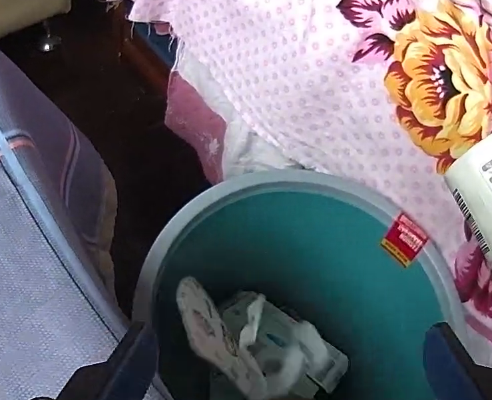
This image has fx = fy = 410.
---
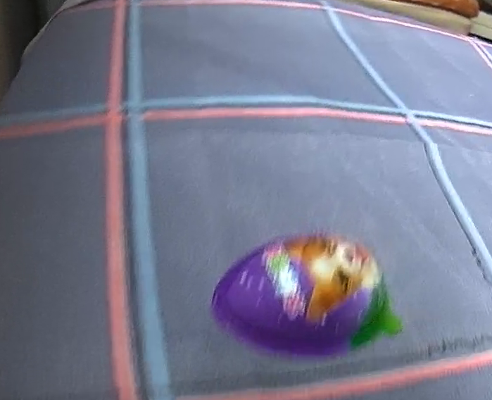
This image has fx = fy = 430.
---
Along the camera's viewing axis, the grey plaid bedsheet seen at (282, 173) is 20.9 cm out.
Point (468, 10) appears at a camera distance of 93.7 cm.
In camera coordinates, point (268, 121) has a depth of 23.5 cm.
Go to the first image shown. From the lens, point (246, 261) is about 38.6 cm away.
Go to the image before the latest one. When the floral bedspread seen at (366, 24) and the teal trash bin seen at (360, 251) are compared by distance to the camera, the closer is the floral bedspread.
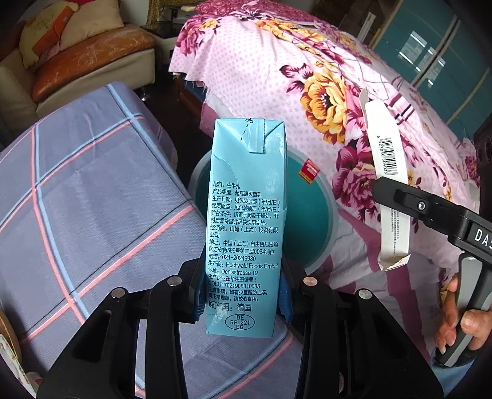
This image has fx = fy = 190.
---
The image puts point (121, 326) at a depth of 4.7 cm.
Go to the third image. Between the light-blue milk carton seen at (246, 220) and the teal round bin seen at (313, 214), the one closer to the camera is the light-blue milk carton.
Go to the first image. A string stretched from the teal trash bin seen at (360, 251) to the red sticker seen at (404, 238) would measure 5.0 cm.
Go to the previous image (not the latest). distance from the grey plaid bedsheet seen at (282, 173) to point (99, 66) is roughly 14.1 cm
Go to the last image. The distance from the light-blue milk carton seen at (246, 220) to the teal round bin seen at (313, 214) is 28.2 cm.
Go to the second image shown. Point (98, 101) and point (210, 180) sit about 8.8 cm from each other.
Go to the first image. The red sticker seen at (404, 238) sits 30.9 cm from the camera.
